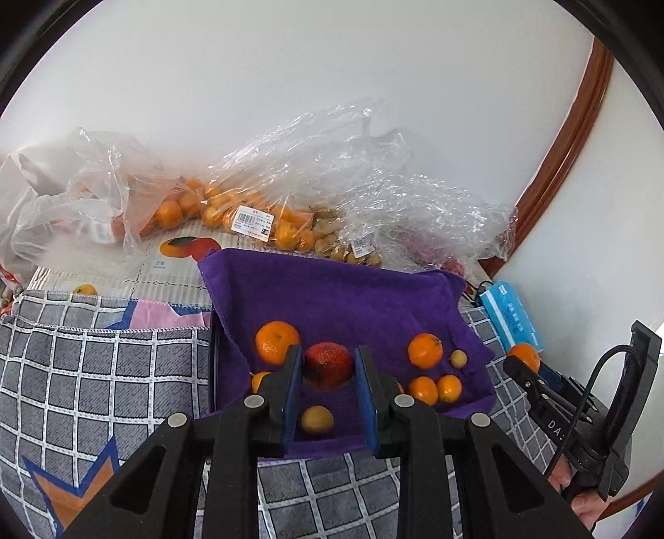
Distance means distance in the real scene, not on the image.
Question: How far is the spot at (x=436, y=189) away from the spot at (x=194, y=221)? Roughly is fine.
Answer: 339 mm

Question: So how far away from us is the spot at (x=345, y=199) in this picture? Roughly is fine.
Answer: 357 mm

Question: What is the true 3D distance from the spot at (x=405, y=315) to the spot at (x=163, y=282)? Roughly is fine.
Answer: 305 mm

